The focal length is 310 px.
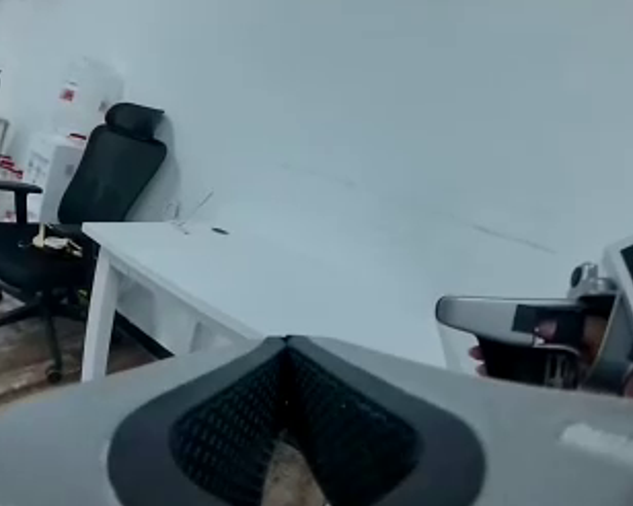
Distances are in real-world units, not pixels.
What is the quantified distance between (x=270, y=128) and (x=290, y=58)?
311 millimetres

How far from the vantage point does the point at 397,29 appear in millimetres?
957

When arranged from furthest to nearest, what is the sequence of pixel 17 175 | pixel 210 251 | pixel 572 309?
1. pixel 17 175
2. pixel 210 251
3. pixel 572 309

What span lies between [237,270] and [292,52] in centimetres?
91.4

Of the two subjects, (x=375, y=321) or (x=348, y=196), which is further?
(x=348, y=196)

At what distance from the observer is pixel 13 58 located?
6.325 feet

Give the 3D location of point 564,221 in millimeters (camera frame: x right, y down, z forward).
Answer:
(823, -70, 893)

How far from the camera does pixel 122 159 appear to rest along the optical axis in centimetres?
125.7

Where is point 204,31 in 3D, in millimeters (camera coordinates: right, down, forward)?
(-547, -1065, 1203)

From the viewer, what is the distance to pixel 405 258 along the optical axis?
106.9 cm

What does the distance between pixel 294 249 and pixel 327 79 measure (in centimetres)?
67.6

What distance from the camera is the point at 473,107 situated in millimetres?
928

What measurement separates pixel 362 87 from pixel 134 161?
106.5cm

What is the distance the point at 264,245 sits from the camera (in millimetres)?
1144

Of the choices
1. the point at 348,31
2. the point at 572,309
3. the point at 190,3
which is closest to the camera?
the point at 572,309

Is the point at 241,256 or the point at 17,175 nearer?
the point at 241,256

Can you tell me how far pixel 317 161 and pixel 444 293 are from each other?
0.65 metres

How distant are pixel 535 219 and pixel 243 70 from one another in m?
1.28

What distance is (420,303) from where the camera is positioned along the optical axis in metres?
1.06

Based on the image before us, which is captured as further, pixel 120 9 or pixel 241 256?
pixel 120 9

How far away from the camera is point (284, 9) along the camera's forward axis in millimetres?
1072

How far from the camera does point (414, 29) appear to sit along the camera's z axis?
3.081 feet

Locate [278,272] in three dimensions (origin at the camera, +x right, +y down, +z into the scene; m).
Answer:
(-0.111, 0.059, 0.916)
